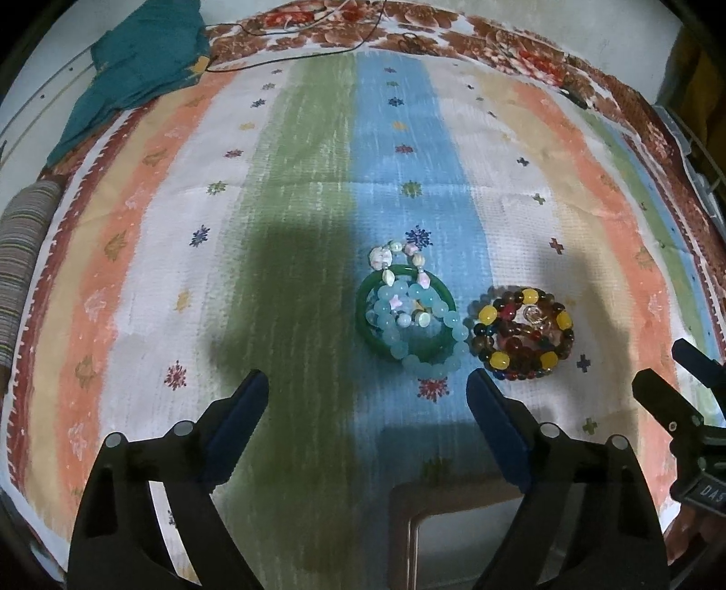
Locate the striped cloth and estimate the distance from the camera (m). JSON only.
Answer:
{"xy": [295, 218], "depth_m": 0.222}

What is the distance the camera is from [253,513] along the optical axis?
0.427ft

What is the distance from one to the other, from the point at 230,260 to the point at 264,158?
0.410ft

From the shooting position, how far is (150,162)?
249 millimetres

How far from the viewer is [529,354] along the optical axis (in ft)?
0.582

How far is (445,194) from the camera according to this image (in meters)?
0.241

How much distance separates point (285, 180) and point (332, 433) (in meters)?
0.218

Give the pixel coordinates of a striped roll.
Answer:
(18,259)

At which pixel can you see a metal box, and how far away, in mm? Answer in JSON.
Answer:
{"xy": [454, 531], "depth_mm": 88}

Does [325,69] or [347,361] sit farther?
[325,69]

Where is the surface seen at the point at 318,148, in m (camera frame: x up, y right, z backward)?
(0.159, -0.052, -0.259)

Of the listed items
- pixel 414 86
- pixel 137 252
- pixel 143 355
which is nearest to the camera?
pixel 143 355

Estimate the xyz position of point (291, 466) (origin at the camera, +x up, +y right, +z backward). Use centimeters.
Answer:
(-10.4, -4.8, -14.8)

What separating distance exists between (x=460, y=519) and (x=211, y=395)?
167mm

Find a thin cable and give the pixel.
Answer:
(297, 57)

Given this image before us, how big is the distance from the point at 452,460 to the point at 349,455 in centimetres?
6.9

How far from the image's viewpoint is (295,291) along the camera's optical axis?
19.7cm

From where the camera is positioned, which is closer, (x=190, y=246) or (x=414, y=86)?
(x=190, y=246)

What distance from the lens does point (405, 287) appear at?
8.05 inches

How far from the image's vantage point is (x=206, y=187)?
0.229 meters

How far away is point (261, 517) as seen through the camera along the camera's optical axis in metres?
0.130

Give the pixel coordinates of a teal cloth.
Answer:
(136, 77)
